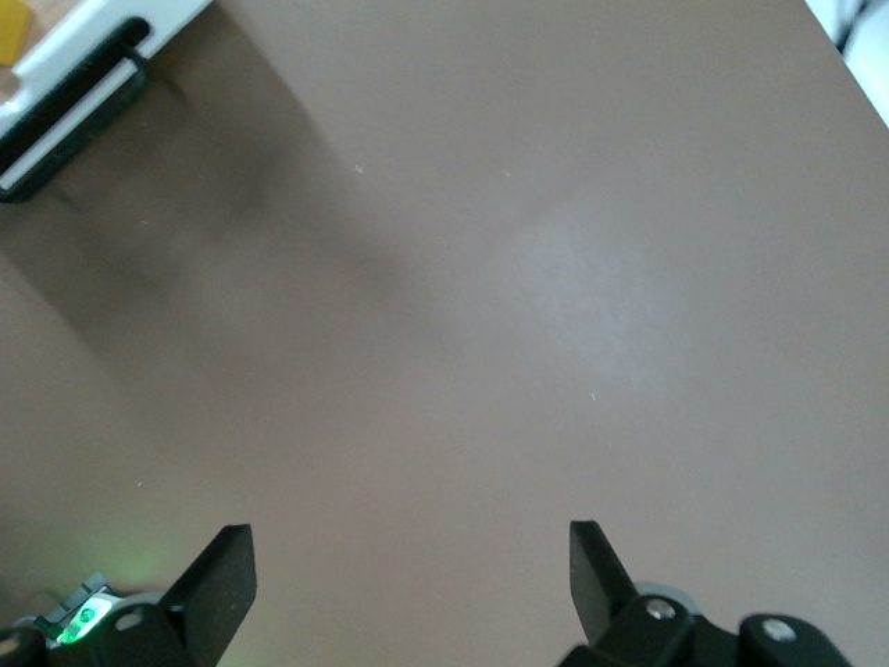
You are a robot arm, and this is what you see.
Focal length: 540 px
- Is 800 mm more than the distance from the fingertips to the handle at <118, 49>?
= Yes
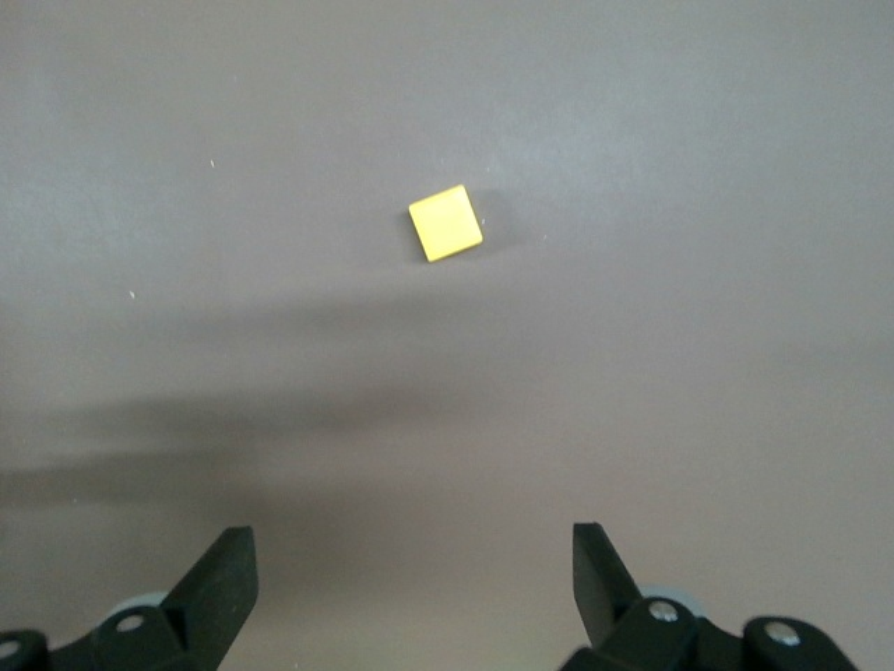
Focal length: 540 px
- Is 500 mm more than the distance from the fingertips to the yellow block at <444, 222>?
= Yes
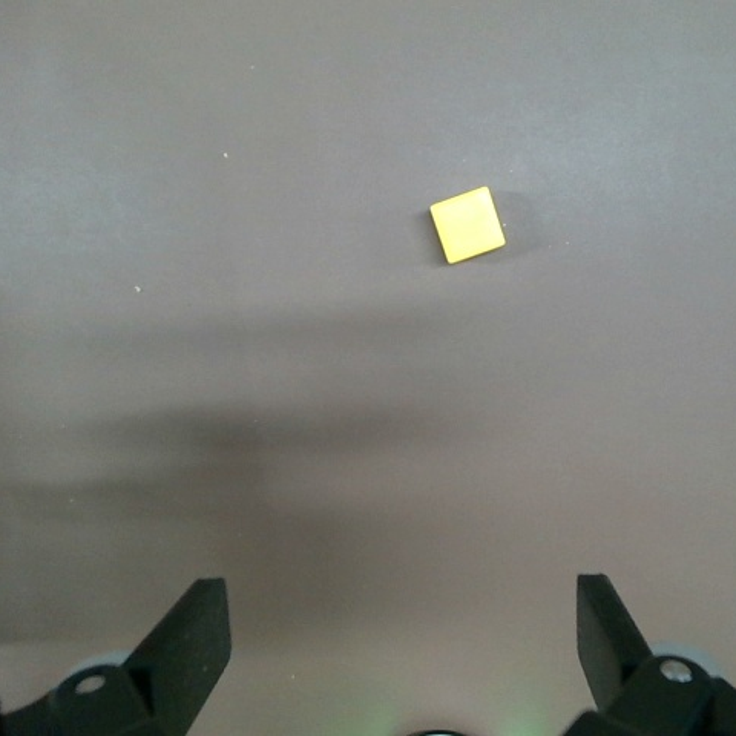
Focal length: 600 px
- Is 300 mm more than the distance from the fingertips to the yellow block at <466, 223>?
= No
